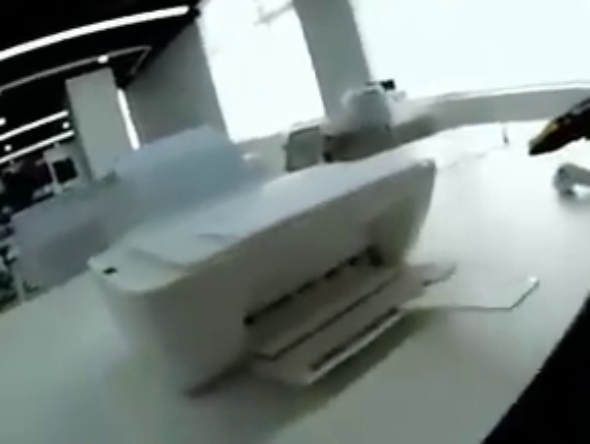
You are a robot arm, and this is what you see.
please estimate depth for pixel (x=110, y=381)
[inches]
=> 19.2
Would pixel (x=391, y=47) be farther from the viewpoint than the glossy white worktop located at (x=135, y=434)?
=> Yes.
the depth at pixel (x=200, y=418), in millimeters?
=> 376
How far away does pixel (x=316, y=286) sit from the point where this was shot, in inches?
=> 22.0
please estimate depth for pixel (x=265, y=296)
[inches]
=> 19.3
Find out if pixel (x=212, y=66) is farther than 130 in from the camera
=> Yes.
